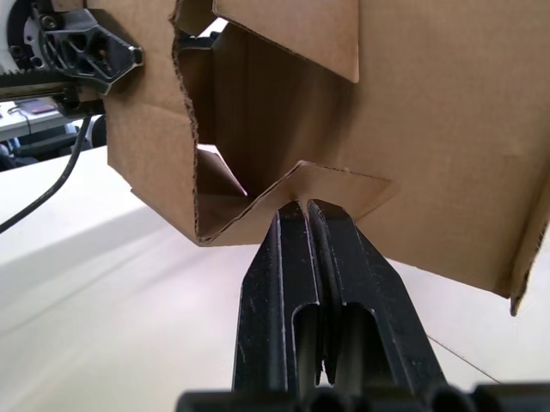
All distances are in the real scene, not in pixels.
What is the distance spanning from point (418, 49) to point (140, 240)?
14.04 inches

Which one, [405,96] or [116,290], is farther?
[116,290]

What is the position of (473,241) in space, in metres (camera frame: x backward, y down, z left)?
(-0.104, 0.012, -0.062)

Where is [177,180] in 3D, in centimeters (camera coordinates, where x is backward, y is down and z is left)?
(-9.6, -0.7, 2.8)

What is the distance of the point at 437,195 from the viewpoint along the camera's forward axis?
105 mm

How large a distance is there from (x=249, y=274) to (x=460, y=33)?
8.3 centimetres

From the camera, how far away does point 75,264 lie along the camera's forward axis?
34.8 centimetres

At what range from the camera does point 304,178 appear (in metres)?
0.092

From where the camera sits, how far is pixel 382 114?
0.107m

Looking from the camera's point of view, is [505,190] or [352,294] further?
[505,190]

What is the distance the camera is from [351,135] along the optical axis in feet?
0.383

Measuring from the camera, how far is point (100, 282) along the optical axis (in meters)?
0.326

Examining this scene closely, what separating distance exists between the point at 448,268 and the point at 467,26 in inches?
2.87

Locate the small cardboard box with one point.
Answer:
[284,112]

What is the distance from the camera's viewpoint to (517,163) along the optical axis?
3.54 inches

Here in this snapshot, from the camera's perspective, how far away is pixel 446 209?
0.105 m

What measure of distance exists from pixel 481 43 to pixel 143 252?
13.91 inches
